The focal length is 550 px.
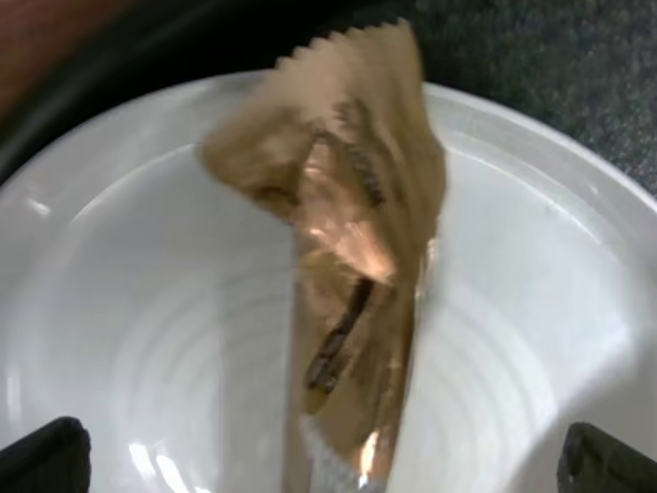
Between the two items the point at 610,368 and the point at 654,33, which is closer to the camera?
the point at 654,33

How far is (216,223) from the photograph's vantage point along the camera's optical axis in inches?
4.92

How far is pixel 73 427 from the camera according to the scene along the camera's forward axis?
0.090 meters

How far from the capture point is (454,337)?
12.8 cm

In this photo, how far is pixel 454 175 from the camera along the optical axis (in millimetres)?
115

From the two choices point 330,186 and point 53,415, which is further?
point 53,415

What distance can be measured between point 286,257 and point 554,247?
58 mm

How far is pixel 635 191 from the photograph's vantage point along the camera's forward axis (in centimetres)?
11.1

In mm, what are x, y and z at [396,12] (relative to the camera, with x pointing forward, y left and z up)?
(105, -13, 45)

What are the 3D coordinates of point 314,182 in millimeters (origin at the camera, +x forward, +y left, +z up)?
(89, 2, 10)

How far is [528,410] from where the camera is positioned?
132mm

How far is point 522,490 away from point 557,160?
8.4 cm

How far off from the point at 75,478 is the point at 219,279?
5.3 cm

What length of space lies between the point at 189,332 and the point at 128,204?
0.115ft

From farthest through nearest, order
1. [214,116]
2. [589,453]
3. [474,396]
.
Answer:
1. [474,396]
2. [214,116]
3. [589,453]

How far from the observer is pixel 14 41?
4.81 inches

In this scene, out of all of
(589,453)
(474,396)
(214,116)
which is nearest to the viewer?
(589,453)

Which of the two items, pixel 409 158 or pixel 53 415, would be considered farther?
pixel 53 415

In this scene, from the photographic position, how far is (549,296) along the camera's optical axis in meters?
0.121

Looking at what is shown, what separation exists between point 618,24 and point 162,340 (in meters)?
0.121

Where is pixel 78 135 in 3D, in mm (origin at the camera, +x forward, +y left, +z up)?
(109, 50, 22)

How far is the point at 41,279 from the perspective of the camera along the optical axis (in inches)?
5.16

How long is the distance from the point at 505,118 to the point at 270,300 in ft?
0.214
